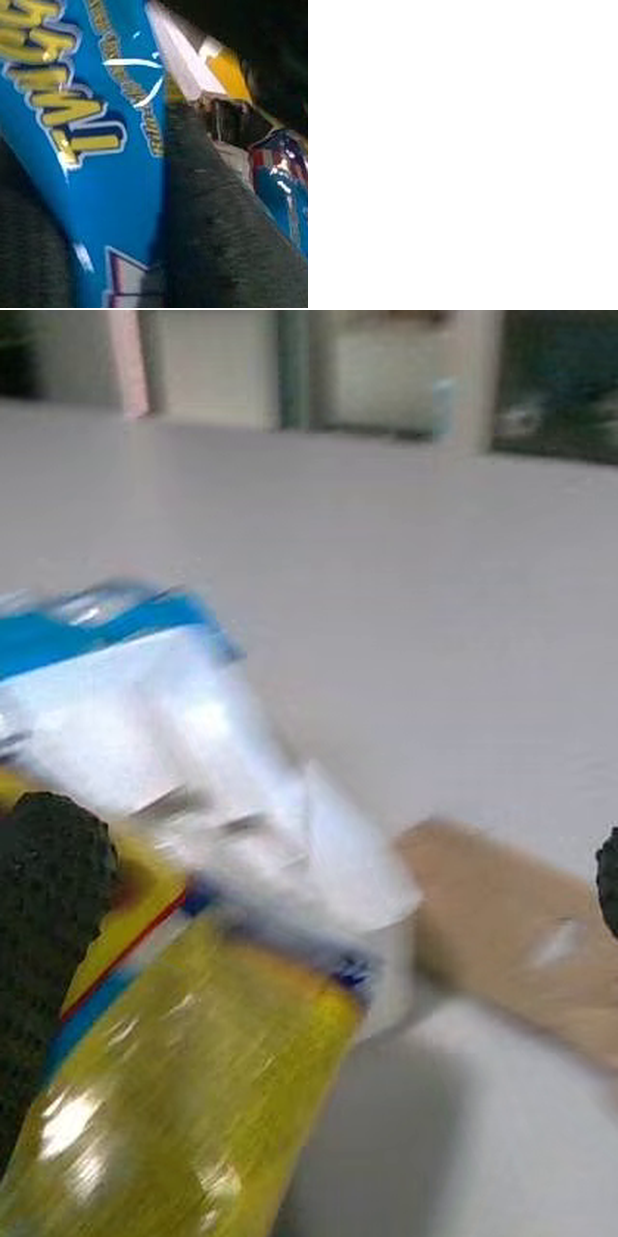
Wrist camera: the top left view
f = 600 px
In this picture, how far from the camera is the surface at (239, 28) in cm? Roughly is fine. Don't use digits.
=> Eleven centimetres
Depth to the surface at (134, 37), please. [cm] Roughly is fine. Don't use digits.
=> Seven centimetres
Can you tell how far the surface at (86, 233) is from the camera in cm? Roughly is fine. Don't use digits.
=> Six centimetres
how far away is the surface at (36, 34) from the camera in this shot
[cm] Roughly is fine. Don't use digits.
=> Seven centimetres
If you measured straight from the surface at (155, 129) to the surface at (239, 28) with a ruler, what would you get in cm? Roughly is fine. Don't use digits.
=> Five centimetres
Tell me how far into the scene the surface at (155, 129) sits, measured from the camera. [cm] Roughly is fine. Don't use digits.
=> Seven centimetres
